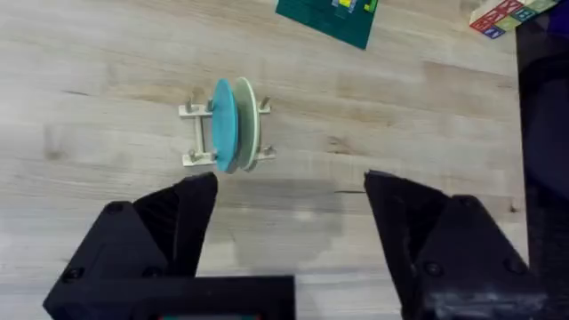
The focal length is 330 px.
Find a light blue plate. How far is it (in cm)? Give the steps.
Pixel: (224, 114)
Opposite edges: (224, 79), (224, 171)
Span in the image = 171 − 79 = 92 px
True span ≈ 10.7 cm
Depth = focal length × true span / span in the image = 330 × 10.7 / 92 = 38.4 cm
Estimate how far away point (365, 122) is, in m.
0.524
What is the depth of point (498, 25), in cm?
58.1
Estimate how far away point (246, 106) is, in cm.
38.0
